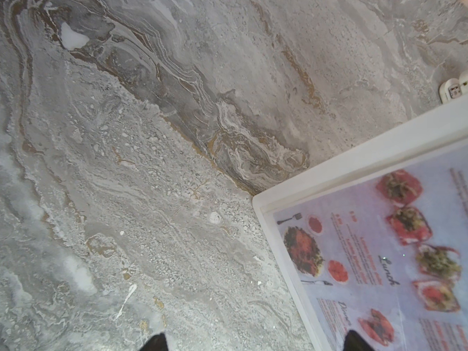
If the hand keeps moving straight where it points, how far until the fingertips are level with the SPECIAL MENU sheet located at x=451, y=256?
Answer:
0.019 m
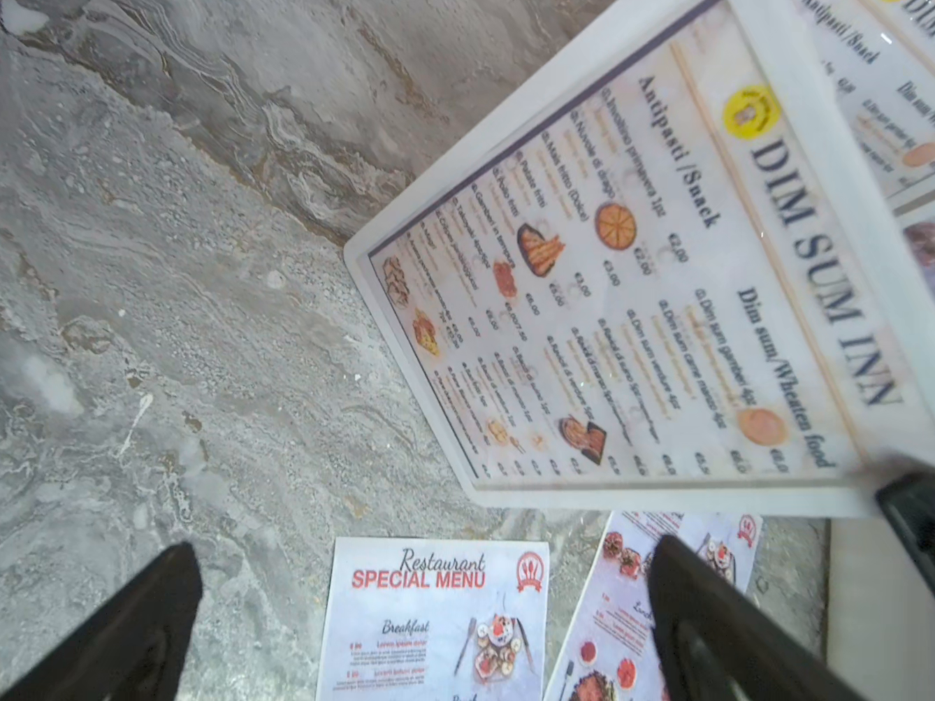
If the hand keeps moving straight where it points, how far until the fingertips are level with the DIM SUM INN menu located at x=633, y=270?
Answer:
0.093 m
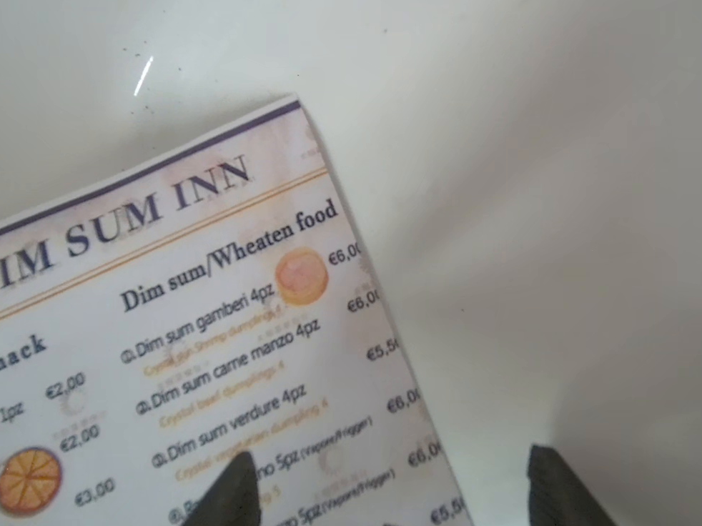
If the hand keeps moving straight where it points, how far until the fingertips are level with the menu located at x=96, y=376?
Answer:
0.029 m
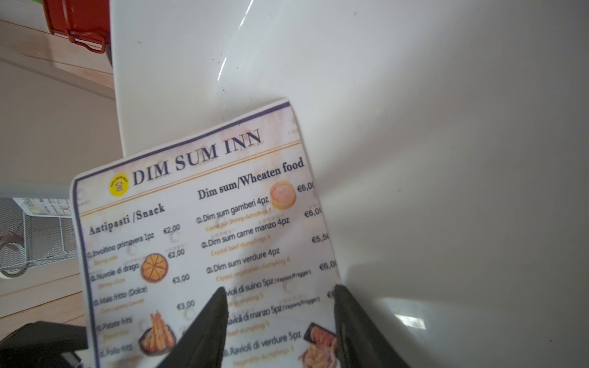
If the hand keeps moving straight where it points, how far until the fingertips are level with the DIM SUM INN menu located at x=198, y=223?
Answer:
0.029 m
